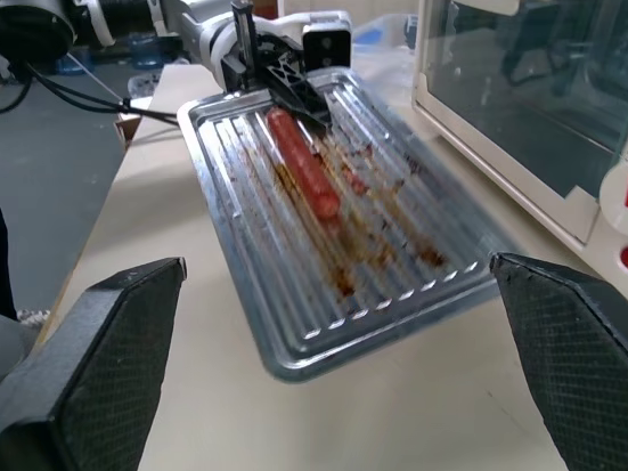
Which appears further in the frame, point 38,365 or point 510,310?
point 510,310

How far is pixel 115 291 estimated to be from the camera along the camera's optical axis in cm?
7.6

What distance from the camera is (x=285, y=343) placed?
18.3cm

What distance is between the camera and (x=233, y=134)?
0.285 m

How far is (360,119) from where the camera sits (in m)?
0.290

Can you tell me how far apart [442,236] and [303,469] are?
5.15 inches

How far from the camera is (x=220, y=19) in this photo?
1.187 ft

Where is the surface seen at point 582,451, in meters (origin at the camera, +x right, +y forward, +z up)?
(0.042, 0.069, -0.034)

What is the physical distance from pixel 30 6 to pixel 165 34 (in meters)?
0.114

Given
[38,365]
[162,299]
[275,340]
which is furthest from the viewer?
[275,340]

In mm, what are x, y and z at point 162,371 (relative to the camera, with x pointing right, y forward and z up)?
(-29, 88, -26)

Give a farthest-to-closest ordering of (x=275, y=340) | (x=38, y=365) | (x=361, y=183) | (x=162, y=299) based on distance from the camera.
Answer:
(x=361, y=183) → (x=275, y=340) → (x=162, y=299) → (x=38, y=365)

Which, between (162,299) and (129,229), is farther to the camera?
(129,229)

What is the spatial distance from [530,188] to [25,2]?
38.9 centimetres

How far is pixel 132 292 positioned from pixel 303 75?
26.6 centimetres

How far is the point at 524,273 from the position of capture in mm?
89

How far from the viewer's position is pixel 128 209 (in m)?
0.364

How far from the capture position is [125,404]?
70 mm

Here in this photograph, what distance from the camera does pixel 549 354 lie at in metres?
0.077

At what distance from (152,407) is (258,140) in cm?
22.0

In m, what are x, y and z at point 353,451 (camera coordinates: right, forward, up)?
(0.019, 0.217, -0.104)

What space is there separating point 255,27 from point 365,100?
0.093m

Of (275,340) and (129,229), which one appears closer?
(275,340)
